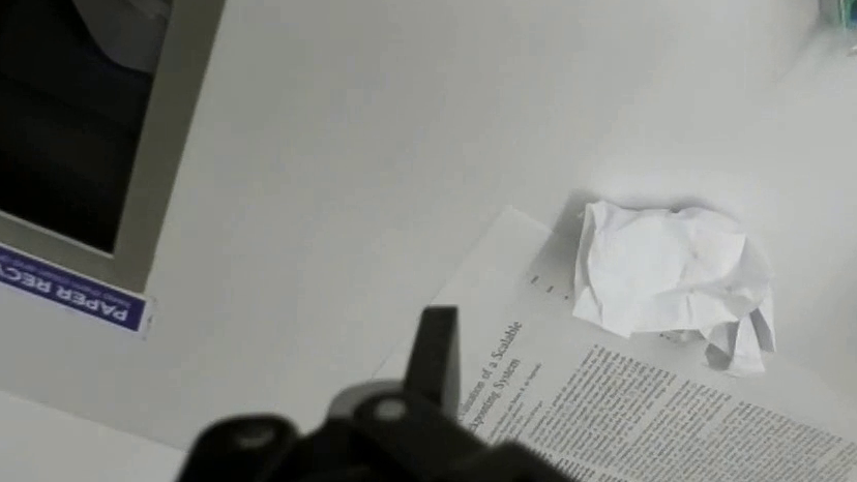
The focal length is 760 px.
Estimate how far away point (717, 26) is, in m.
0.29
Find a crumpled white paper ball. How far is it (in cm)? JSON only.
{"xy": [672, 271], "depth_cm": 35.7}
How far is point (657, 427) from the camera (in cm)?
42.5
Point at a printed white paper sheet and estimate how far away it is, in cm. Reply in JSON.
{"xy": [708, 432], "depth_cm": 42.6}
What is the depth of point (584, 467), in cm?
44.8
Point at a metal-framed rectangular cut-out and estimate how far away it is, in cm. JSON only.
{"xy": [182, 69], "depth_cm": 31.1}
